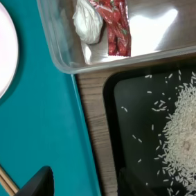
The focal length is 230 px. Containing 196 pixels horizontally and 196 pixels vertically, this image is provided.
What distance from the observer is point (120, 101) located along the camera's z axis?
303 mm

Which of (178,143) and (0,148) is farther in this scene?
(0,148)

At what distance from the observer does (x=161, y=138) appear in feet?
0.975

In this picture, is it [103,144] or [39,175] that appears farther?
[103,144]

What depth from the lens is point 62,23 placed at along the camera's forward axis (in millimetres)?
293

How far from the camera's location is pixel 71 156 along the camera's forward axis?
1.042 feet

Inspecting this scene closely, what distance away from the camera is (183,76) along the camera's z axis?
0.947 ft

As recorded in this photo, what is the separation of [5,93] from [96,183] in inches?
7.24

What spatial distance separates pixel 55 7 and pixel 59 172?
0.728 ft

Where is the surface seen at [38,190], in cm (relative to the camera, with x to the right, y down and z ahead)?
(-1.9, 3.0, 7.1)

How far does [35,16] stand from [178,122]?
24.2 cm

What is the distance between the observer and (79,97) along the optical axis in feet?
0.983

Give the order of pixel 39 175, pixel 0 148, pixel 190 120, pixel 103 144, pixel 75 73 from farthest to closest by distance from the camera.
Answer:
pixel 0 148 > pixel 103 144 > pixel 190 120 > pixel 75 73 > pixel 39 175

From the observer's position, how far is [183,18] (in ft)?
0.940

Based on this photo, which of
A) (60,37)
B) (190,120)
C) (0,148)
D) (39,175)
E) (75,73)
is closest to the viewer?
(39,175)

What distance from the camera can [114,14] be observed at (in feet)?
0.877

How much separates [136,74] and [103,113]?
6.8 cm

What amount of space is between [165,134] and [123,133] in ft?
0.174

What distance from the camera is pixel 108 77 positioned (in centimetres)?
29.4

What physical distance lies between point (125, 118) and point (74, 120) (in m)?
0.071

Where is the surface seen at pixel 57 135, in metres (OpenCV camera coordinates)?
(-0.058, 0.053, 0.319)

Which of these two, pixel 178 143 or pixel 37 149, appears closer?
pixel 178 143

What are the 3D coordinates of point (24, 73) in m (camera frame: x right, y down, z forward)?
(-0.107, -0.035, 0.321)
